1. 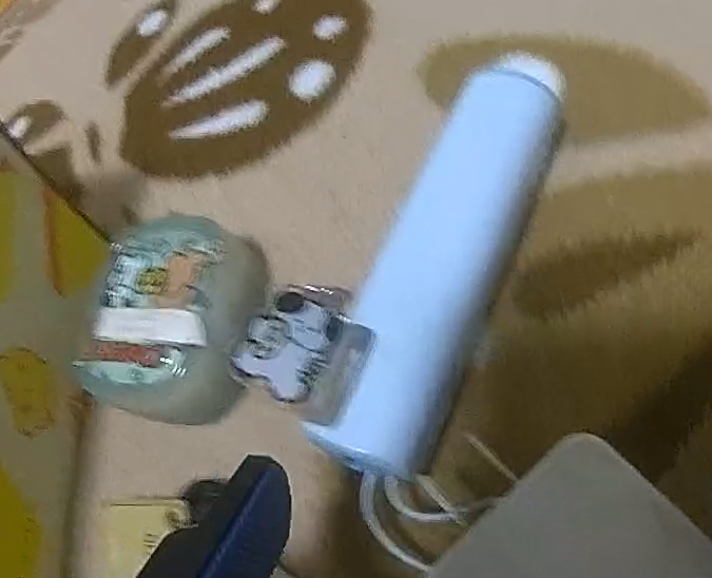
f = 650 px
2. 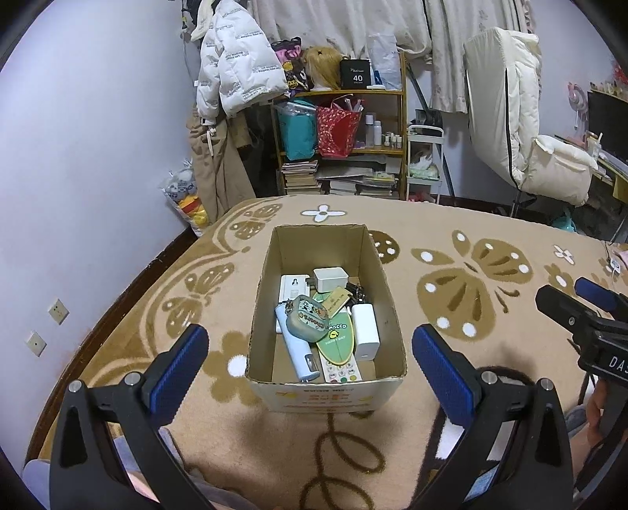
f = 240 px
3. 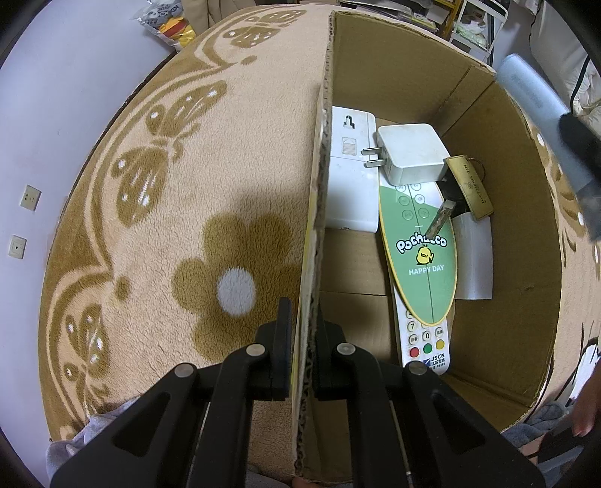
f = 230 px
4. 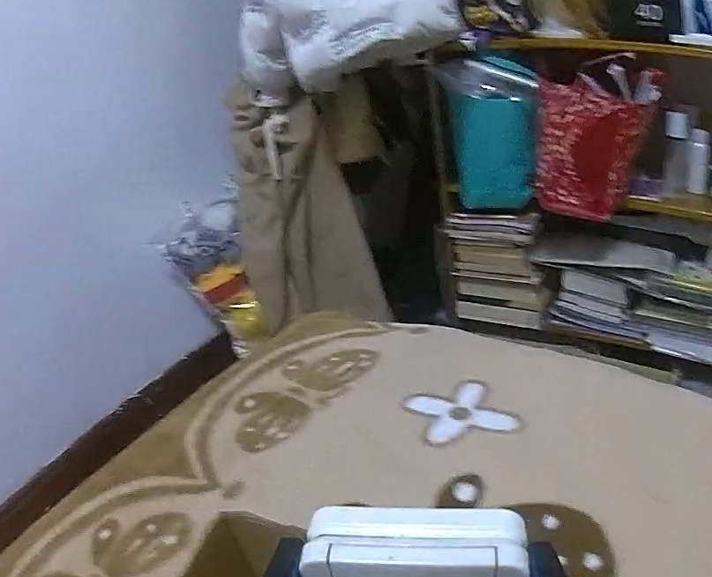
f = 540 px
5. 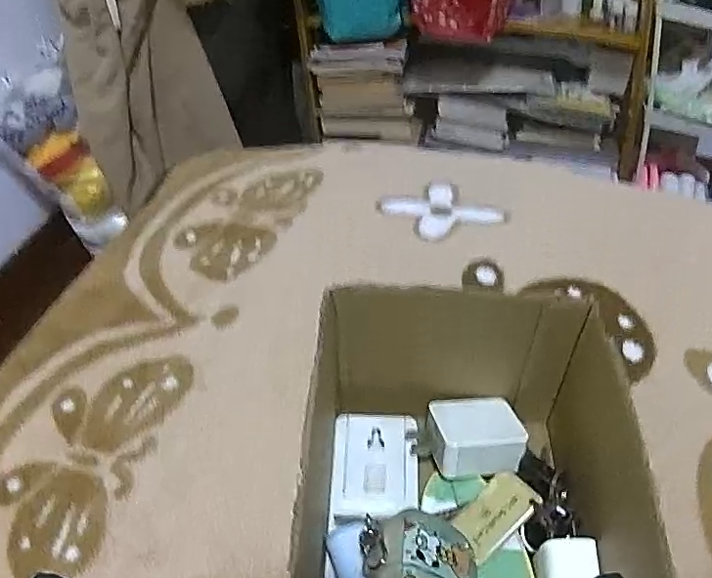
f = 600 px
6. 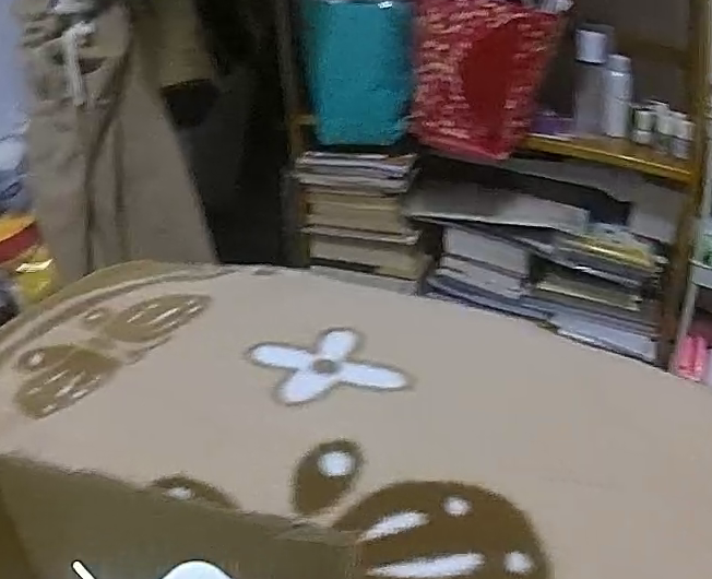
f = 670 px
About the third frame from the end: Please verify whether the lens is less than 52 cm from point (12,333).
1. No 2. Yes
1.
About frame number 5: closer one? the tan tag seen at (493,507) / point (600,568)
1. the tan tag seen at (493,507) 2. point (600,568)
2.
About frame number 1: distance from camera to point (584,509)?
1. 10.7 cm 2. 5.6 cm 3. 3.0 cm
1.
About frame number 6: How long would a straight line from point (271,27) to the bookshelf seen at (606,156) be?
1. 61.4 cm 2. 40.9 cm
1.
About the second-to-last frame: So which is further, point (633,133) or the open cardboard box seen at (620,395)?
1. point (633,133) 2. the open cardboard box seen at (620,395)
1.
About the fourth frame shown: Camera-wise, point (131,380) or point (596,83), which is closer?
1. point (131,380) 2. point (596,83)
2.
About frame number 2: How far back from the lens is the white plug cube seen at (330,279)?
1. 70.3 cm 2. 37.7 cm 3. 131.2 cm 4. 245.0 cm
2.
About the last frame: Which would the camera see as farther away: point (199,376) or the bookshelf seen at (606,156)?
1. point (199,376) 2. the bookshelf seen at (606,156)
2.
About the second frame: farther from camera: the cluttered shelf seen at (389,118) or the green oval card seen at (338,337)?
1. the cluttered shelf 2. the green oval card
1.
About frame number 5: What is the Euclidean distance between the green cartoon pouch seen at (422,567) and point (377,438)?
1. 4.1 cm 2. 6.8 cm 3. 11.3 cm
3.
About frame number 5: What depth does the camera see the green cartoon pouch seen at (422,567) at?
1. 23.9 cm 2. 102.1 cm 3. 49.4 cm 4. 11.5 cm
1.
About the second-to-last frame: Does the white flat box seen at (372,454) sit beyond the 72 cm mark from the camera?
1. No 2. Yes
1.
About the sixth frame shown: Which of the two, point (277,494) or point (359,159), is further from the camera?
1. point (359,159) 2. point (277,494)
1.
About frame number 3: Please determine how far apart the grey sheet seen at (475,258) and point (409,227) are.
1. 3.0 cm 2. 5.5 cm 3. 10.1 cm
2.
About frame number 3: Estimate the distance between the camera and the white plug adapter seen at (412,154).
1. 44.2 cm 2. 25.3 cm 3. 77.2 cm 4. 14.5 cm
4.
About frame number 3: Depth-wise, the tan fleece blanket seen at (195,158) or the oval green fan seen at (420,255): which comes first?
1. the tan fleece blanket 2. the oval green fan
2.
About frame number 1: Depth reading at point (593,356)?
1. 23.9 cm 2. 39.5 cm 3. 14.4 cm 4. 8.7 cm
3.
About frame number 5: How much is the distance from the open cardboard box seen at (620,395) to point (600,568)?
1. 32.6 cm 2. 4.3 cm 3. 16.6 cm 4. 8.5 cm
4.
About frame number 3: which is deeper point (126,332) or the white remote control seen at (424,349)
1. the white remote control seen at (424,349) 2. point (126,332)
2.
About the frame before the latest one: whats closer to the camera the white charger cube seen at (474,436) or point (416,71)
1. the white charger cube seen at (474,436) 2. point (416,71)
1.
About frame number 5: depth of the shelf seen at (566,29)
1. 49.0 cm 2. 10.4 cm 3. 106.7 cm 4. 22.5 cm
3.
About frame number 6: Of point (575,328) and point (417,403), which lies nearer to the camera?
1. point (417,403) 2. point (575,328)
1.
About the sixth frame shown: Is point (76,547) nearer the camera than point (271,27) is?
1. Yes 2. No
1.
